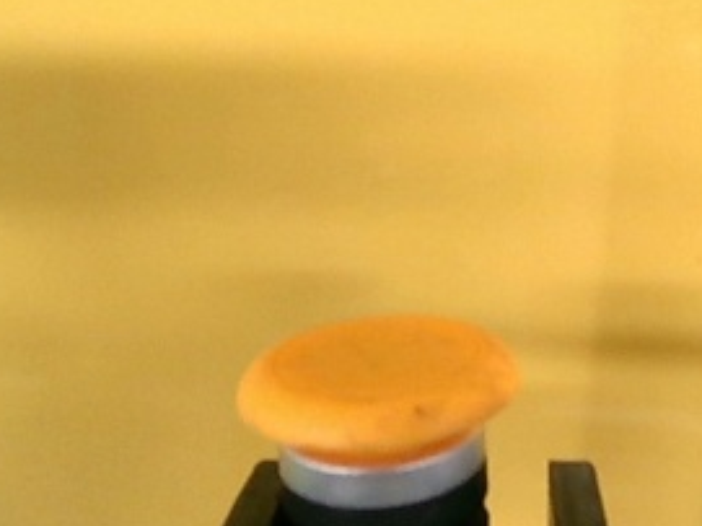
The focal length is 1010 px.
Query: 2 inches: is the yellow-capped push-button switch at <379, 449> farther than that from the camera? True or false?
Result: true
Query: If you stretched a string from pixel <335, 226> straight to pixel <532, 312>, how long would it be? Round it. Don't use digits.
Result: two inches
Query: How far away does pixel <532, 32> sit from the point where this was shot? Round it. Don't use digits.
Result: seven inches
